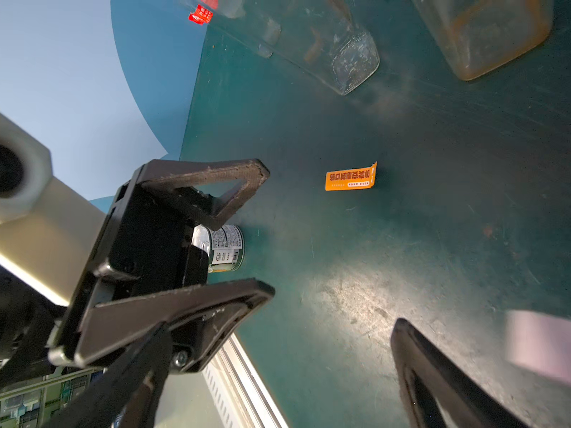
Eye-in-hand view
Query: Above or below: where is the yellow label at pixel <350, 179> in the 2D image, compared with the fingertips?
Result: above
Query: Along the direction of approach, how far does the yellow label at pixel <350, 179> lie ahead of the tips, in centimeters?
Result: 18.1 centimeters
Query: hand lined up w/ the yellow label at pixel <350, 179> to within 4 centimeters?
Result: no
